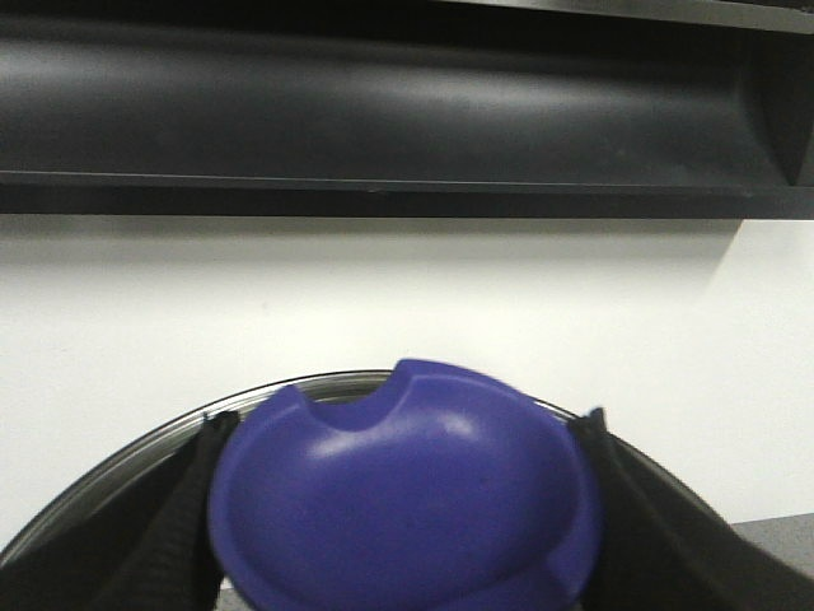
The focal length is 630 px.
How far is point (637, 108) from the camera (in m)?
0.43
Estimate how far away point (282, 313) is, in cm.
43.3
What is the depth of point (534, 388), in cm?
49.8
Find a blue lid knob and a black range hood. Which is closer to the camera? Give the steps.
Blue lid knob: at (436, 493), depth ≈ 9.7 cm
Black range hood: at (337, 108), depth ≈ 37.4 cm
Comparison: 9.7 < 37.4
Closer: blue lid knob
